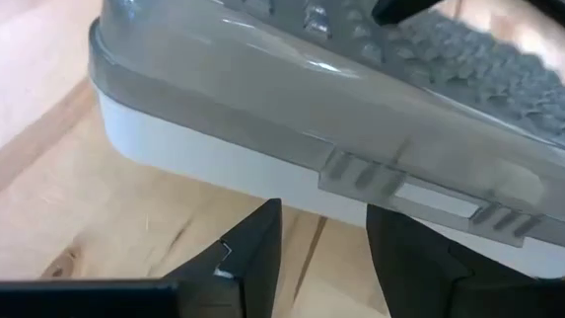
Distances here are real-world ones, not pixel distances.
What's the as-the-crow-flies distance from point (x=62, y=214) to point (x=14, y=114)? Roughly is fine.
2 inches.
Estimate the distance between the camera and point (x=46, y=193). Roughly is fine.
5 inches.
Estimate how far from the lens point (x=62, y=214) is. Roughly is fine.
5 inches.
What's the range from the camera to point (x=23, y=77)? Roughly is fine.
6 inches.
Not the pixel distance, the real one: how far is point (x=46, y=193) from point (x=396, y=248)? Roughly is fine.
5 inches.
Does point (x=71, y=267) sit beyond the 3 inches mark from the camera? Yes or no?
Yes.
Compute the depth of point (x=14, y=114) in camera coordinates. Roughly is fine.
5 inches.
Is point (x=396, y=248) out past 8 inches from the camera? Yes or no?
No.
